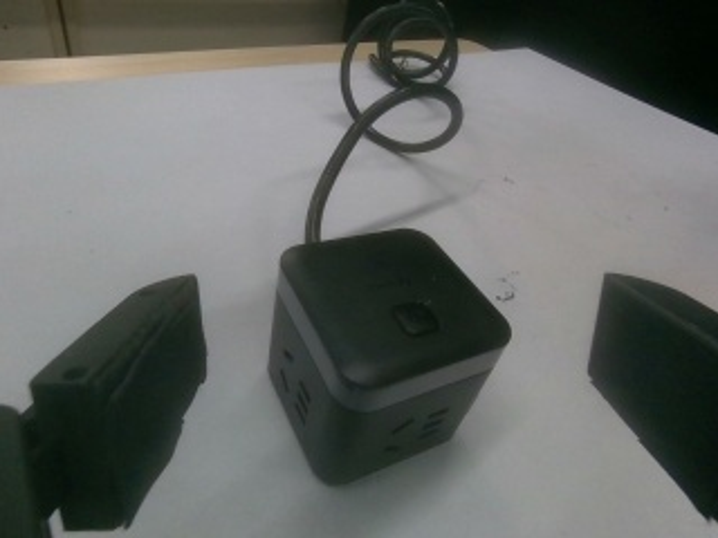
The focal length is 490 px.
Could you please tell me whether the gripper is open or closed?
The gripper is open.

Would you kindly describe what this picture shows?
A black cube-shaped power outlet with a coiled cord sits on a white surface, with dark gripper jaws on either side.

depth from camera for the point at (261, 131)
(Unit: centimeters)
33.6 cm.

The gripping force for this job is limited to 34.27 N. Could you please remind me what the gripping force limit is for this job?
The gripping force limit is 34.27 N.

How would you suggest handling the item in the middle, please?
Grip its sides and avoid tugging the cord.

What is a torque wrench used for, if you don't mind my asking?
Tightening fasteners to a set torque.

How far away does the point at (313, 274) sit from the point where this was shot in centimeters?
15.1 cm.

